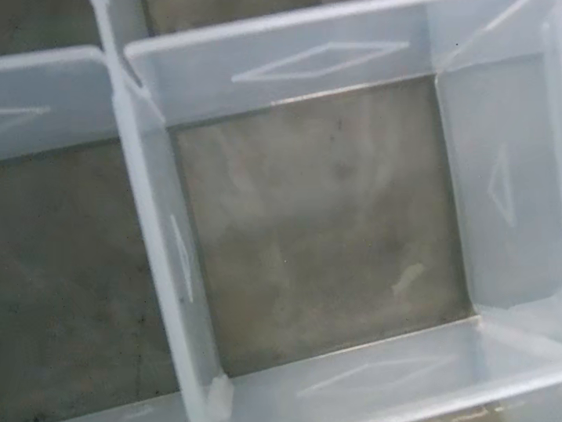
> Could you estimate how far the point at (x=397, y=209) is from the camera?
145 millimetres
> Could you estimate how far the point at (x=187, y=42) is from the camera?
89 millimetres
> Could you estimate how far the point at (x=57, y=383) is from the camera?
138 millimetres
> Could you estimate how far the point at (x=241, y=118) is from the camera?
145 millimetres
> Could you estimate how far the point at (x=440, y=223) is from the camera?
145 millimetres
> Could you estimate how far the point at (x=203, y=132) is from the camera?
143 millimetres
